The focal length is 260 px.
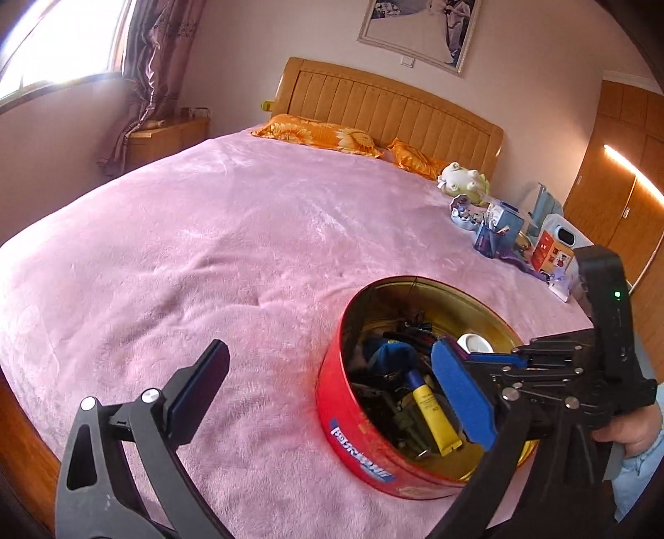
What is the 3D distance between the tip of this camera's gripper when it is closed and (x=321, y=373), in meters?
0.137

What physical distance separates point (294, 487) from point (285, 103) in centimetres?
204.7

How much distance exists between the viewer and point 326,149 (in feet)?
4.284

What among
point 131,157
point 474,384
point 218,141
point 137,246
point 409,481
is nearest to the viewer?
point 474,384

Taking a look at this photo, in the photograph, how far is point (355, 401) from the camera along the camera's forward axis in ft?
0.532

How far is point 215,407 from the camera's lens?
19.1cm

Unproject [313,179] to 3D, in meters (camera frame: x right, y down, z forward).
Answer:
(-0.054, -0.314, 0.823)

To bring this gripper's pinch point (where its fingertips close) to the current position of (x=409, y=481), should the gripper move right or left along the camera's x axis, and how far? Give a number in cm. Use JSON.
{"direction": "right", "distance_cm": 6.0}

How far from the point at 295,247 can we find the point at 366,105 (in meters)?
1.613

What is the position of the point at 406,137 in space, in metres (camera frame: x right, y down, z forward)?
(0.567, -0.981, 1.619)

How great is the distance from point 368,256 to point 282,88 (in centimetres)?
174.7

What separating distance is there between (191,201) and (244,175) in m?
0.246

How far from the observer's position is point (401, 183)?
41.44 inches

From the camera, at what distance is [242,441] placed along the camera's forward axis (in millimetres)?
174

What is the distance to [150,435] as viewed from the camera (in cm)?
4.6

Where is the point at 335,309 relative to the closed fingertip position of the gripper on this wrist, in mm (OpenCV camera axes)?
(9, 18, 225)

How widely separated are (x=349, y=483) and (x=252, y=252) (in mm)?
372

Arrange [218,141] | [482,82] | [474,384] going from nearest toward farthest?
1. [474,384]
2. [218,141]
3. [482,82]

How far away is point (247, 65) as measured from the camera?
1492 mm

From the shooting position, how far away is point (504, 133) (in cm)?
149.1

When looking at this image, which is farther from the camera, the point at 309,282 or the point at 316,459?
the point at 309,282

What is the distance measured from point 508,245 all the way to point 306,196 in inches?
29.59

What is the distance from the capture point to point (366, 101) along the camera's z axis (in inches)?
60.13

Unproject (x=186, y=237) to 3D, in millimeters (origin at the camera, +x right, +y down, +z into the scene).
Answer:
(-260, -62, 410)

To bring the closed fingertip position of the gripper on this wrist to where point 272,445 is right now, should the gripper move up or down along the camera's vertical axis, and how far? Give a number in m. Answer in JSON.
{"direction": "down", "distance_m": 0.116}

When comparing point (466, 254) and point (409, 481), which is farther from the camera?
point (466, 254)

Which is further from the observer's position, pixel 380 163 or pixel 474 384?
pixel 380 163
